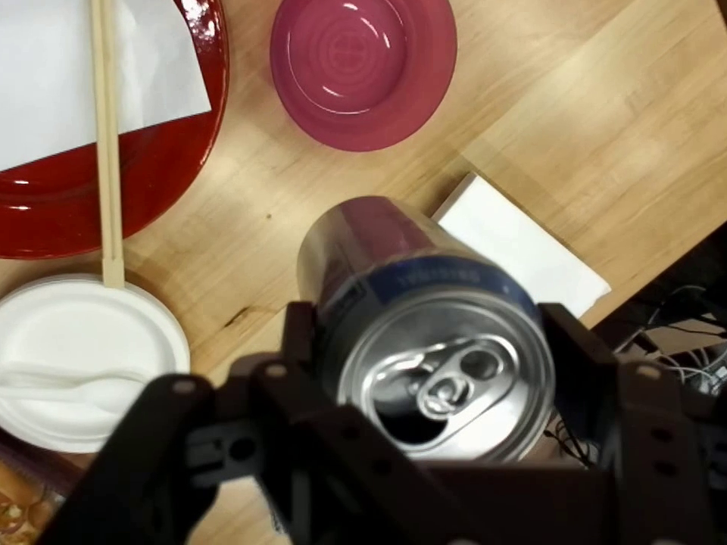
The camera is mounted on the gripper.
Input: Judging from the image, how far is the surface at (696, 493) from the surface at (346, 233), in centimeters? Number only.
Output: 12.9
Input: Relative to the camera, is the surface at (95, 147) farther off than the surface at (696, 493)?
Output: yes
Input: For this image, determine the depth of the surface at (141, 99). [centimeters] Number only.
Output: 34.9
Input: So how far away from us is the surface at (528, 195) in this picture, in centimeters? Number only.
Output: 46.5
Input: Which is nearer to the camera, would you say: the surface at (145, 381) or the surface at (346, 233)?
Output: surface at (346, 233)
Input: what is distance of the surface at (167, 247) to the camera
[centimeters] Number only.
Output: 40.0
